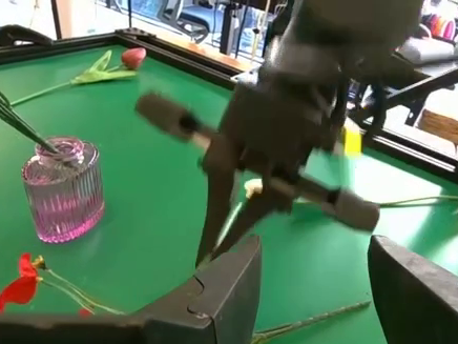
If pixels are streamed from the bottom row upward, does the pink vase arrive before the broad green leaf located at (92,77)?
yes
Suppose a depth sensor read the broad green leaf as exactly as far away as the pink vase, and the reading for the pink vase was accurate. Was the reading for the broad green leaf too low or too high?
too low
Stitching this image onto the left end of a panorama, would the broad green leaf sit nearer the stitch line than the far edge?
no
